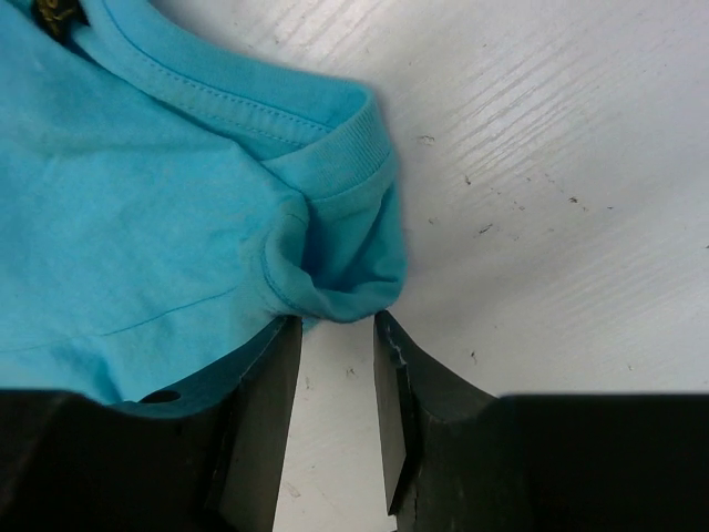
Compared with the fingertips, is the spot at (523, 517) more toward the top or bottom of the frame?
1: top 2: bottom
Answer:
2
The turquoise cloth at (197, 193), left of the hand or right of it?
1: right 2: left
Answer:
2
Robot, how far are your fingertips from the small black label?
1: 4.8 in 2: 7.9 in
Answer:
1
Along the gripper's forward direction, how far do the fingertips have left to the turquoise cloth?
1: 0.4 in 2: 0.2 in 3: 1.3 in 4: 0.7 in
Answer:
3
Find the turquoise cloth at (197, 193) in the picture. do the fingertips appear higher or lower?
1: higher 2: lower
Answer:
2
